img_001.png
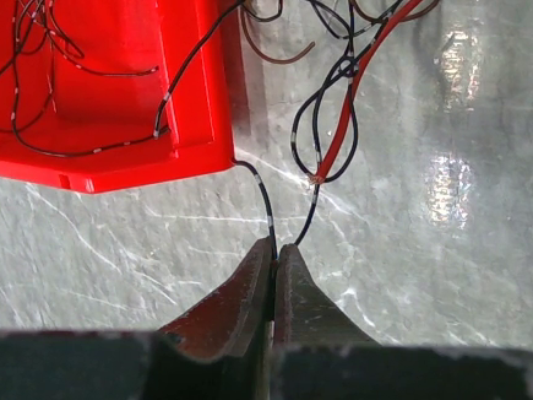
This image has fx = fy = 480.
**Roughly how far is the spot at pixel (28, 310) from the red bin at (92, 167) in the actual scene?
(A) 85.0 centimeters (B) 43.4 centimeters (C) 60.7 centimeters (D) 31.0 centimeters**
D

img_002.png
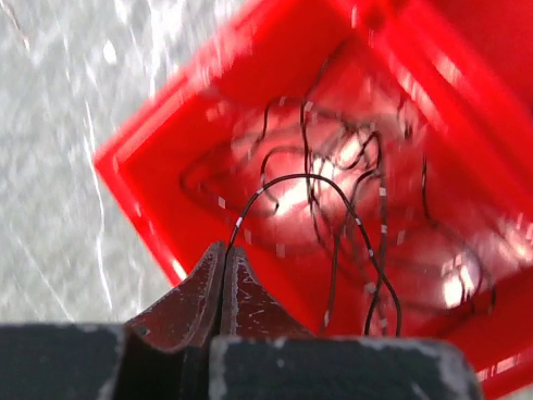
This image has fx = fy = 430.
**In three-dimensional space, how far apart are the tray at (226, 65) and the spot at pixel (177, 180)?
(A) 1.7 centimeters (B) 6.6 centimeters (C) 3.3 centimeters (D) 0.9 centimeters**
B

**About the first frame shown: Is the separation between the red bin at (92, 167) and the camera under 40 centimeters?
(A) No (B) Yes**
B

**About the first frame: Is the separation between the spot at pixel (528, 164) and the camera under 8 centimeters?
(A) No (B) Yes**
A

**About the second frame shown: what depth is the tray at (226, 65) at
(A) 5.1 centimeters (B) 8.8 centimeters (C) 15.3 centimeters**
C

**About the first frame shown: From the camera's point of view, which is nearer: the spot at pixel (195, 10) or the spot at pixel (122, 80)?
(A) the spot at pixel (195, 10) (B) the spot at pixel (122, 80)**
A

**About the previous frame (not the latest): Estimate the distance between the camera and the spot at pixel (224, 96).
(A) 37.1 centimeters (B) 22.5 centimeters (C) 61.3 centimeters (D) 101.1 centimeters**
B

